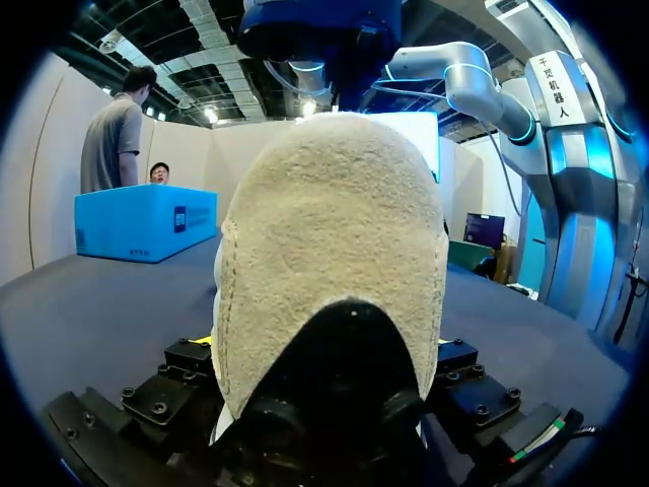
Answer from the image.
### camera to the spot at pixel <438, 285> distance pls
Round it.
7 centimeters

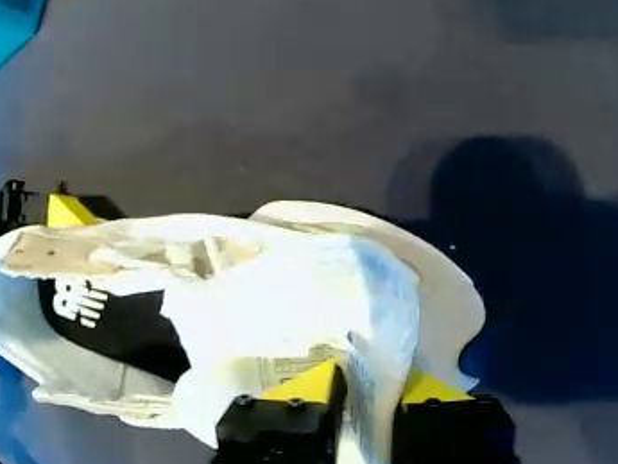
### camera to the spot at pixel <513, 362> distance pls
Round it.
16 centimeters

